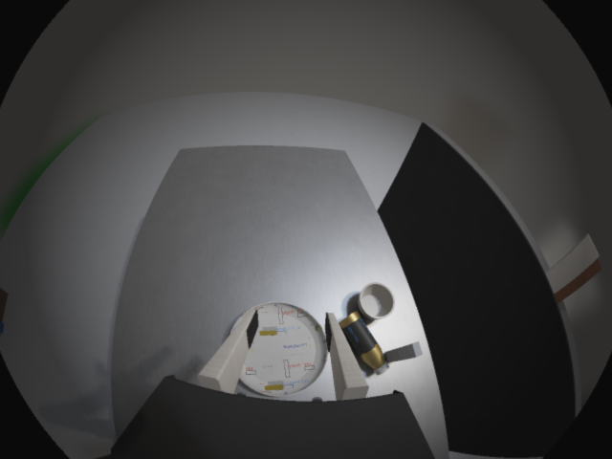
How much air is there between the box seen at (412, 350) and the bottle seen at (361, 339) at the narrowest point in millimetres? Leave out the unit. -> 14
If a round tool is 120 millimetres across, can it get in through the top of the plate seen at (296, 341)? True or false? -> true
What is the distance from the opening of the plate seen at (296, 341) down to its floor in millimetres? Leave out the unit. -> 18
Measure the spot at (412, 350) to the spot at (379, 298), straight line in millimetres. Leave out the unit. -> 156
